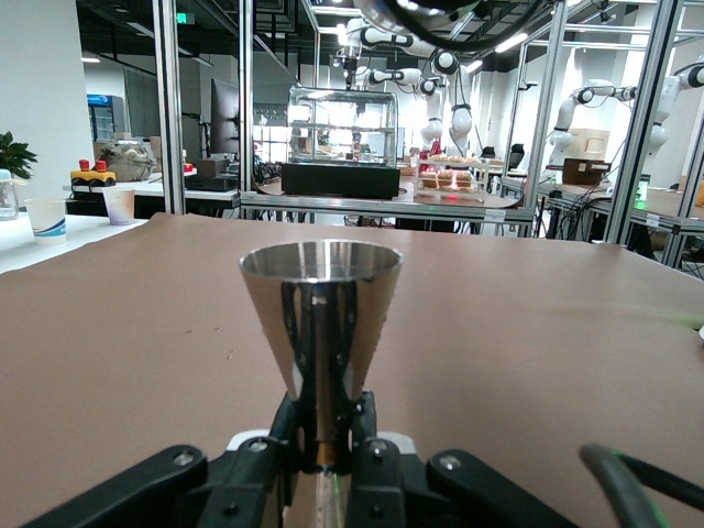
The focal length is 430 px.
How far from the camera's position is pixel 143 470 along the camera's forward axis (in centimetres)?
10.2

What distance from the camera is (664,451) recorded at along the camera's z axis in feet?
1.08

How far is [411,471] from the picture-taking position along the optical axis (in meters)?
0.12

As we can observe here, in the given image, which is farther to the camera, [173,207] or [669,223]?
[669,223]

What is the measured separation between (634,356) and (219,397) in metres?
0.45

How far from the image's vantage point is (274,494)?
0.11 m

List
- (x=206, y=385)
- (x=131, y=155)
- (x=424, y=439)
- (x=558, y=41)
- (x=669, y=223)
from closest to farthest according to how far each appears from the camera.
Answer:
1. (x=424, y=439)
2. (x=206, y=385)
3. (x=558, y=41)
4. (x=669, y=223)
5. (x=131, y=155)

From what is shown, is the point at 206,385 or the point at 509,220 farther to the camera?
the point at 509,220

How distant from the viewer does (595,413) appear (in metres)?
0.37

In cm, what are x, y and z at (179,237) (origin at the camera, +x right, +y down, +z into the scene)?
(-37.6, -6.8, 91.1)

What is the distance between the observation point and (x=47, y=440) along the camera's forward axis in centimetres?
30.1

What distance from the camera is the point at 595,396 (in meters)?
0.40

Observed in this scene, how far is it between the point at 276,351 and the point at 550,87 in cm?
182.8

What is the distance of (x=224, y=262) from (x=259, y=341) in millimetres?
322

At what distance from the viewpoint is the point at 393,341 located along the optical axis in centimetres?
49.1

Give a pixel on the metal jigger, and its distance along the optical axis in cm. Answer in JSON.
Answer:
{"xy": [319, 320], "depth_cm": 10.7}

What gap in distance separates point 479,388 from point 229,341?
0.866ft

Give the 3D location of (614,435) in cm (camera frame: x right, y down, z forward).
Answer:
(21.1, 13.6, 34.5)
